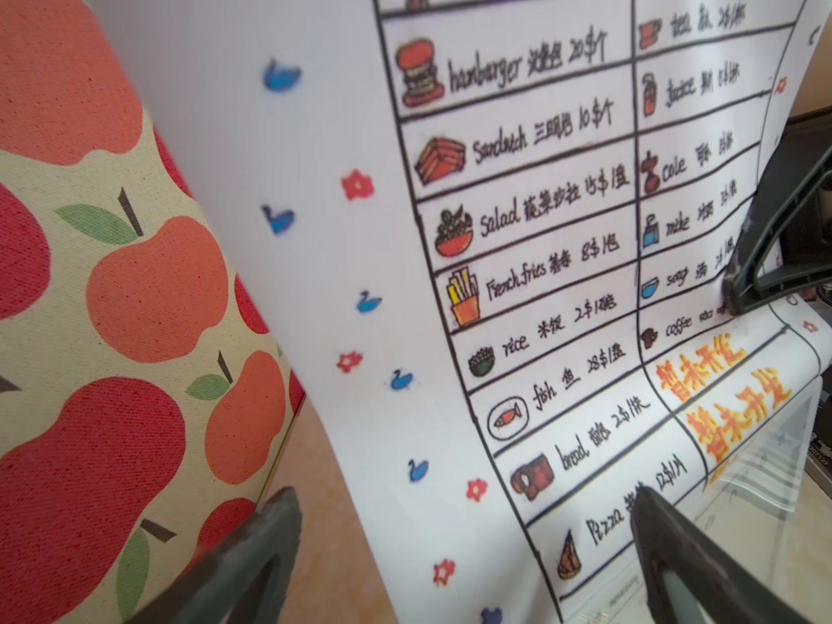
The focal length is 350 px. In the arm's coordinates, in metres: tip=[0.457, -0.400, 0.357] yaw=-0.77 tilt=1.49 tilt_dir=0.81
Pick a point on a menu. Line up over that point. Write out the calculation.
Menu: pixel (471, 180)
Where the gripper would land: (470, 517)
Gap right in the image ≈ 0.010 m
Gap up in the image ≈ 0.030 m
Image right, in the arm's axes = (cos(yaw), sin(yaw)) = (cos(-0.77), sin(-0.77)) = (0.718, -0.696)
Image up, in the arm's axes = (-sin(yaw), cos(yaw)) = (0.696, 0.718)
Move = gap right × image right + gap up × image up = 0.010 × (0.718, -0.696) + 0.030 × (0.696, 0.718) = (0.028, 0.015) m
New position = tip + move = (0.457, -0.400) + (0.028, 0.015) = (0.485, -0.385) m
Distance to move = √(0.028² + 0.015²) = 0.032 m
Already lined up (within 0.02 m)? 0.032 ≥ 0.02, so no
